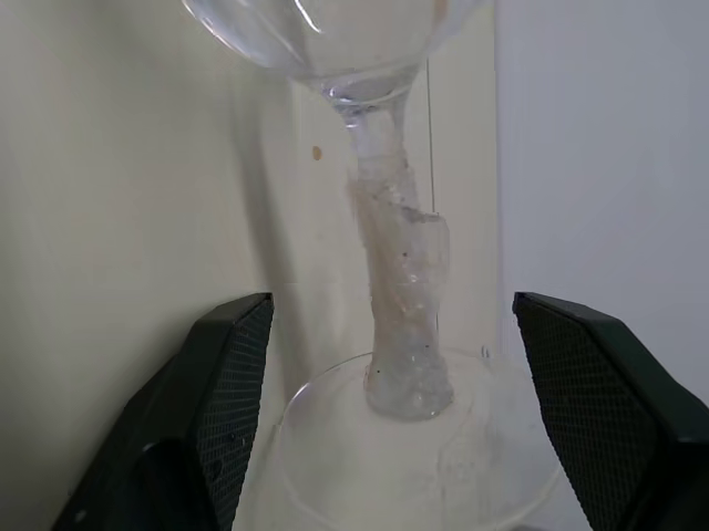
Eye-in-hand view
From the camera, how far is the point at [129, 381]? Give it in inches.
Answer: 3.1 in
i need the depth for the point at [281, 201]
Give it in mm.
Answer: 125 mm
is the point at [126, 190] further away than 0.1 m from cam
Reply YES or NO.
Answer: NO
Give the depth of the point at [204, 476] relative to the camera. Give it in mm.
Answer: 60 mm
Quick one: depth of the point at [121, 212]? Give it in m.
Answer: 0.078 m
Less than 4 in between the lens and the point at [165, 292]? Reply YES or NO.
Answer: YES
